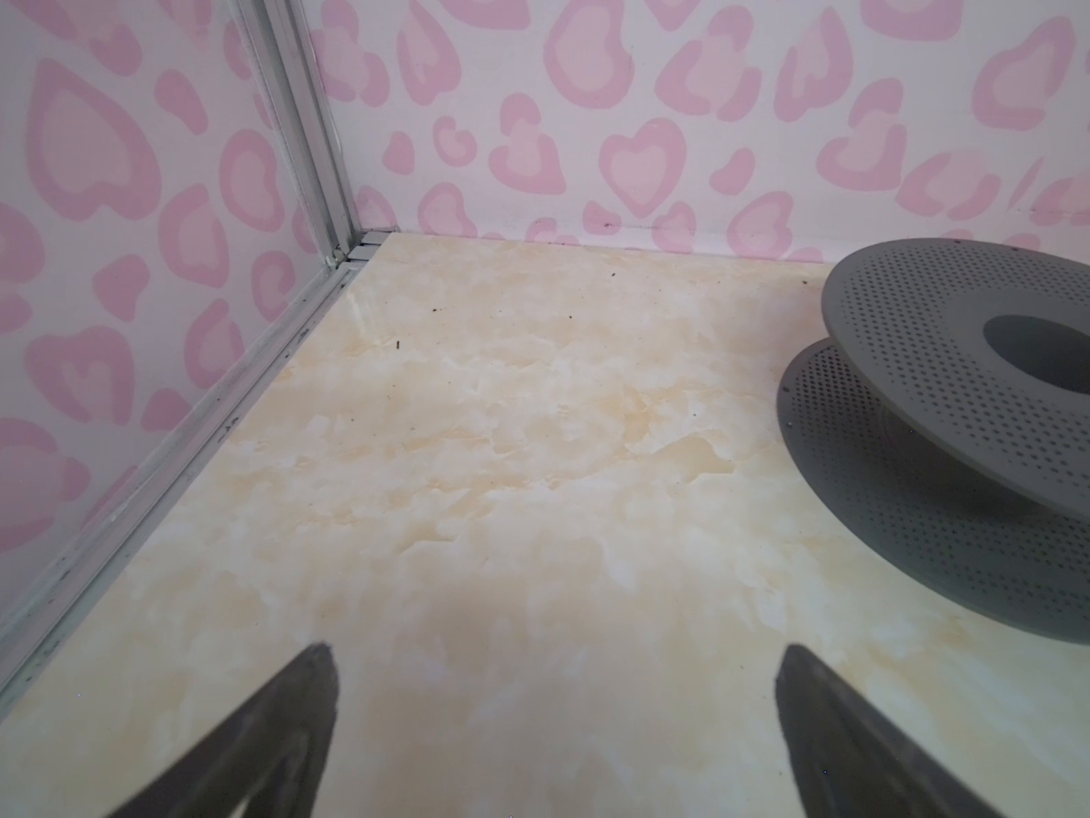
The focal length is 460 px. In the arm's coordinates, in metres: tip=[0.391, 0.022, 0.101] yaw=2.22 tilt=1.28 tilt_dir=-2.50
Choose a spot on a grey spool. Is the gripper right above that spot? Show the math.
Grey spool: at (1065, 581)
Where the gripper would land: (543, 778)
Offset right in the image ≈ 0.233 m
Offset up in the image ≈ 0.063 m
Image right, in the arm's axes = (cos(yaw), sin(yaw)) = (cos(2.22), sin(2.22)) = (-0.605, 0.797)
Image up, in the arm's axes = (-sin(yaw), cos(yaw)) = (-0.797, -0.605)
Move = offset right × image right + offset up × image up = 0.233 × (-0.605, 0.797) + 0.063 × (-0.797, -0.605) = (-0.191, 0.148) m
Target = tip + move = (0.391, 0.022) + (-0.191, 0.148) = (0.200, 0.170) m
Length of the move = √((-0.191)² + 0.148²) = 0.242 m
Lined up (within 0.02 m)? 0.242 ≥ 0.02, so no
